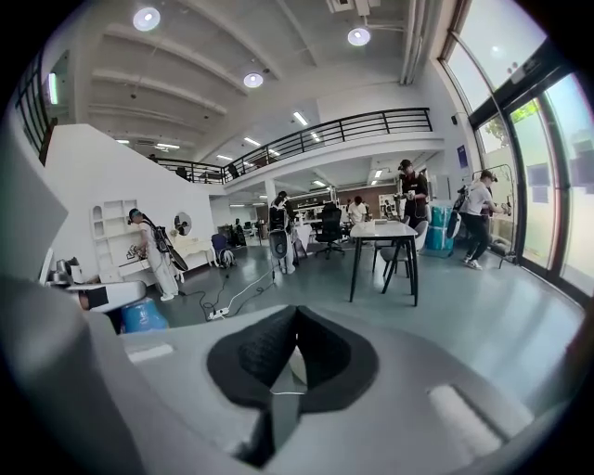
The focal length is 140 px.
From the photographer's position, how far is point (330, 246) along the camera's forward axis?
121.27 inches

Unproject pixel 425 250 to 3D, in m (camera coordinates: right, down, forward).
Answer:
(2.693, 0.282, 2.357)

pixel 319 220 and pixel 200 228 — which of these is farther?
pixel 319 220

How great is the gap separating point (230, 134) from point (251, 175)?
2709mm

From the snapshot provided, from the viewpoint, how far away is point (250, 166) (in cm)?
546.5

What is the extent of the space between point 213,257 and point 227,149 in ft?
22.992

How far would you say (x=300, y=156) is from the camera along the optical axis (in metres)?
3.851

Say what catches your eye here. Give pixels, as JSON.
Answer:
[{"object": "bottle", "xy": [142, 316]}]

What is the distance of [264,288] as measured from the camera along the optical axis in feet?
6.492

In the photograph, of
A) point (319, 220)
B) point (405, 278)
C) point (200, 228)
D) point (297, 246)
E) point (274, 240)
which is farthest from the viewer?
point (319, 220)

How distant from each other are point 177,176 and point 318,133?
4.342 meters

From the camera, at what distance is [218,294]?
1.899m

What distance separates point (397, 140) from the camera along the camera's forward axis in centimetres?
271.0

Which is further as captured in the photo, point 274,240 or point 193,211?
point 193,211

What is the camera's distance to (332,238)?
295.0 cm

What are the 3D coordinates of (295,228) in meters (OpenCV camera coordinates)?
(-0.044, -0.141, 2.449)

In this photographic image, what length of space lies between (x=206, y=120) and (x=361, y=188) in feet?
27.957

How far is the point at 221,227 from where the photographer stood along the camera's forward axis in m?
6.675
